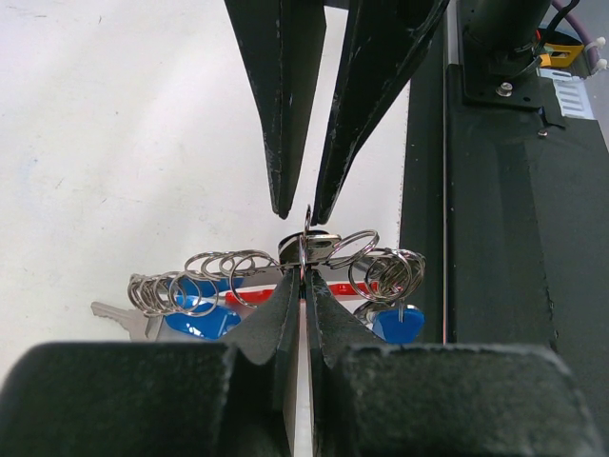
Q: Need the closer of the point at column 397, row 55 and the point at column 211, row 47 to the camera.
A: The point at column 397, row 55
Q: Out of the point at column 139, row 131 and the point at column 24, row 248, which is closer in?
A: The point at column 24, row 248
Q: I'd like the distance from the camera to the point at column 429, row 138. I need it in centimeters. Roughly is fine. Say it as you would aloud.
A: Thirty-three centimetres
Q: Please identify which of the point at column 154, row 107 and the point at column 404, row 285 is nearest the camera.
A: The point at column 404, row 285
